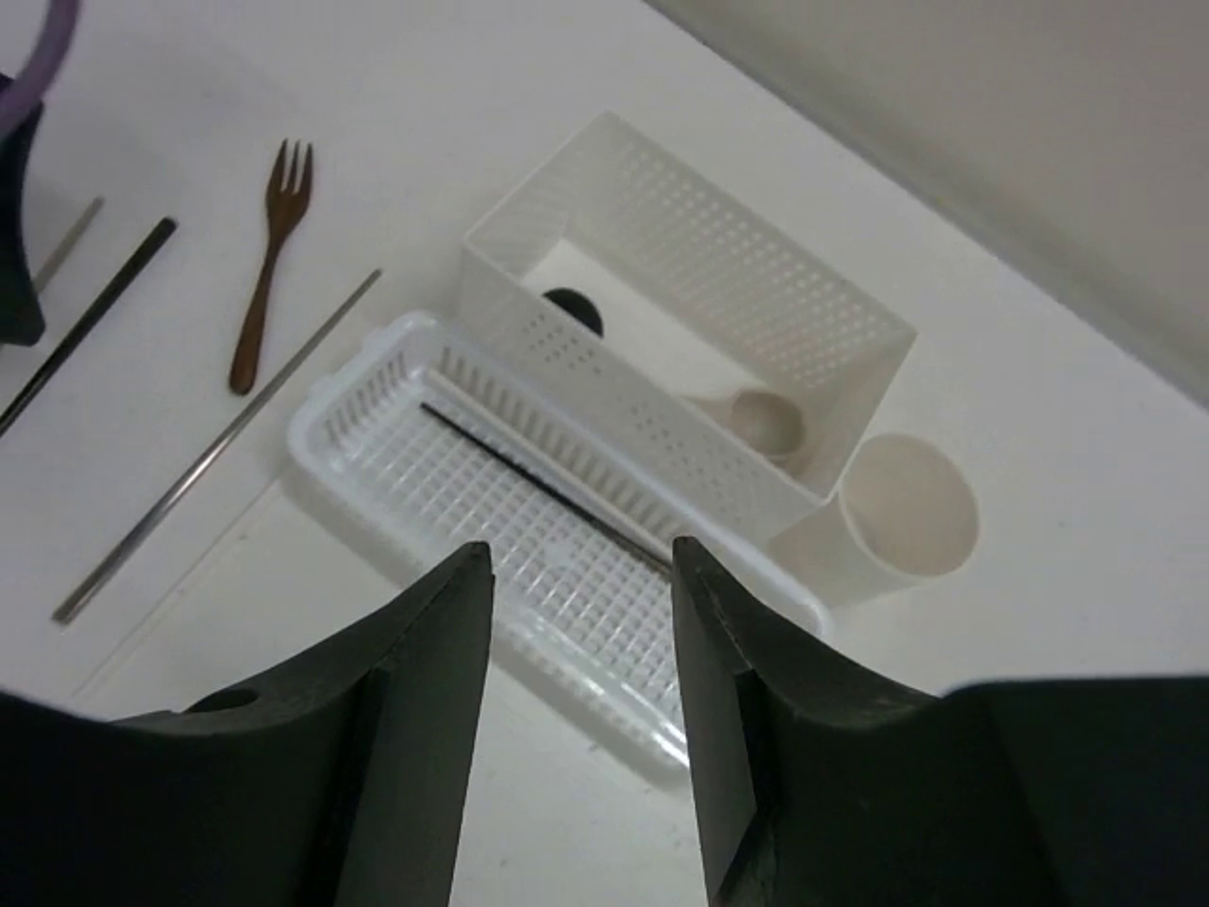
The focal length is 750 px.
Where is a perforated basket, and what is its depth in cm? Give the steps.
Location: (614, 197)
Opposite edges: (599, 434), (755, 216)
Size in the image = sqrt((755 - 599)**2 + (434 - 216)**2) = 268 px
Real size ~ 13.9 cm
Distance from the camera = focal length * real size / size in the image = 750 * 13.9 / 268 = 38.9 cm
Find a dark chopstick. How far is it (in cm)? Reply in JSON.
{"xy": [548, 490], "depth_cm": 39.4}
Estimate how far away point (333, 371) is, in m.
0.397
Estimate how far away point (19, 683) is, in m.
0.313
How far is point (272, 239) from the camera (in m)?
0.415
